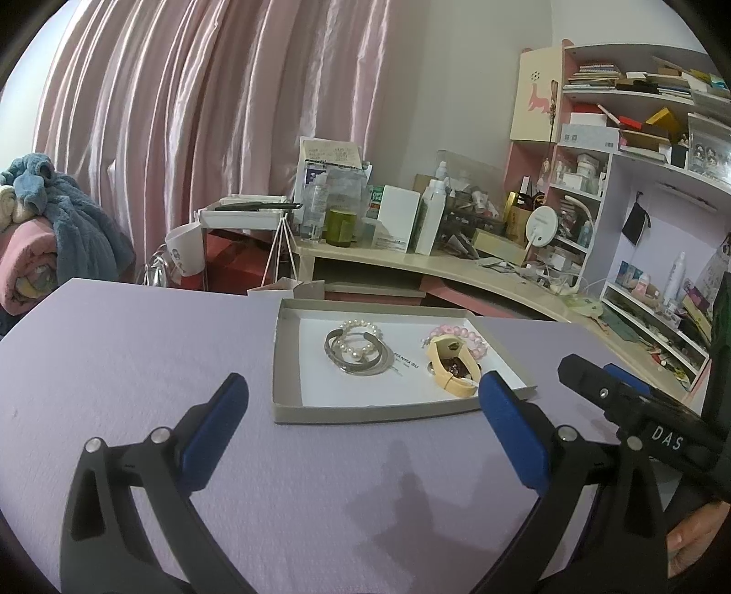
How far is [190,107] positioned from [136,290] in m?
0.732

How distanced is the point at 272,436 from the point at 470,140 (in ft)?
4.251

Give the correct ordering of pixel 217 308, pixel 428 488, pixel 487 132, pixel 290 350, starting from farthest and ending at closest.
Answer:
1. pixel 487 132
2. pixel 217 308
3. pixel 290 350
4. pixel 428 488

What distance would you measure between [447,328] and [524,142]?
3.812 feet

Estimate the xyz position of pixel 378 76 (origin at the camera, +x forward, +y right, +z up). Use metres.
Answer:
(0.771, 0.048, 0.790)

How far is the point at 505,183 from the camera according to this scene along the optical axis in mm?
1156

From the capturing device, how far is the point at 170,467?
5.1 cm

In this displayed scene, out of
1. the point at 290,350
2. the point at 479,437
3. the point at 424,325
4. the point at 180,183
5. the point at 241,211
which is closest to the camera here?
the point at 479,437

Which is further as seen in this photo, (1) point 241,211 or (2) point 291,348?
(1) point 241,211

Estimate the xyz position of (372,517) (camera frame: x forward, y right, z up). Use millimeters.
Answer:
(157, 5, -157)

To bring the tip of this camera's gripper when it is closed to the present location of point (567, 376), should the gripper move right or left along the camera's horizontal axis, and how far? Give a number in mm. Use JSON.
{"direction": "right", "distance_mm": 118}

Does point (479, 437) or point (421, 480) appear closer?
point (421, 480)

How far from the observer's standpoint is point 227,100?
742mm

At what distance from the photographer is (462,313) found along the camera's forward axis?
44.4 cm

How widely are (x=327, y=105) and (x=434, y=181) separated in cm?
50.8

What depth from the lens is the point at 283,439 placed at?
207mm

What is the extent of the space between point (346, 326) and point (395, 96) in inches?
39.31

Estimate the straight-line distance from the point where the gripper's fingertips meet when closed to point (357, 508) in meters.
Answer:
0.122

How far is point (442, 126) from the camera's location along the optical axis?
3.277 ft

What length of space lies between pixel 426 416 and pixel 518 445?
0.199 m

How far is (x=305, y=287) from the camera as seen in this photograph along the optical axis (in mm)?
684

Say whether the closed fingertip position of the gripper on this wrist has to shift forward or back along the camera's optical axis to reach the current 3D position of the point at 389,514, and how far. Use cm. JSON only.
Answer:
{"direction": "forward", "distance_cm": 3.0}

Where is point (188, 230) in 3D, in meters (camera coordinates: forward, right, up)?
(0.522, -0.392, 0.150)

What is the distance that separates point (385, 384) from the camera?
295 mm

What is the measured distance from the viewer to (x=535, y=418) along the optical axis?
7.3cm

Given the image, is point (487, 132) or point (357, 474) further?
point (487, 132)

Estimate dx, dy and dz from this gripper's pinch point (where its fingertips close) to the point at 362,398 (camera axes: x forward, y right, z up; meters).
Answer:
(0.140, -0.002, -0.065)
